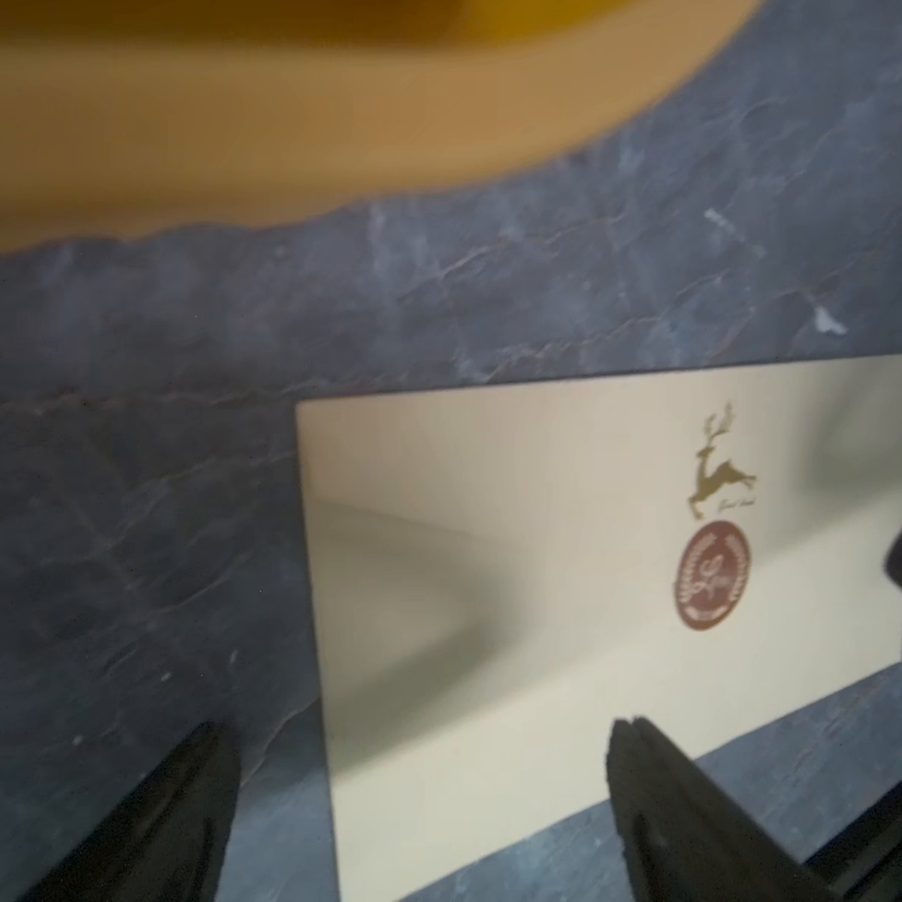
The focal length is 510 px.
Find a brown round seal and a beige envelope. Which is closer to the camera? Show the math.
Brown round seal: pixel (713, 571), depth ≈ 14.5 cm
Beige envelope: pixel (533, 599), depth ≈ 12.1 cm
Comparison: 12.1 < 14.5
Answer: beige envelope
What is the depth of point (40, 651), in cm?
8.2
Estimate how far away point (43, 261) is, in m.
0.07
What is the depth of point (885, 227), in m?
0.15
